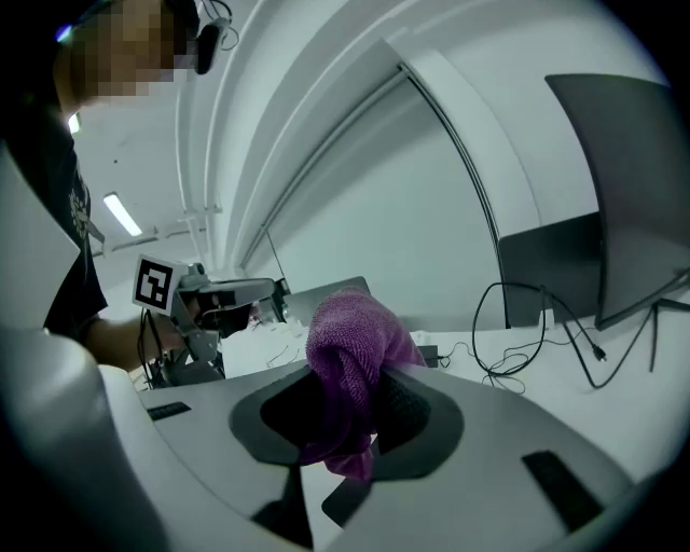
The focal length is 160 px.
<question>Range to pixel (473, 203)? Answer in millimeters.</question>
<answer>472 mm or so.</answer>
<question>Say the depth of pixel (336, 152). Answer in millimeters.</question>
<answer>Roughly 757 mm.</answer>
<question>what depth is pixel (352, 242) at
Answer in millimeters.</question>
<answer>Close to 913 mm.</answer>
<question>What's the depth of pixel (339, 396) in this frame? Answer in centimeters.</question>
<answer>Maybe 8.1 cm.</answer>
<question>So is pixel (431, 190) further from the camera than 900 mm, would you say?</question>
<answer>no</answer>
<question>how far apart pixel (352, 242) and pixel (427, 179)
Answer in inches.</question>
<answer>It's about 19.7 in.</answer>
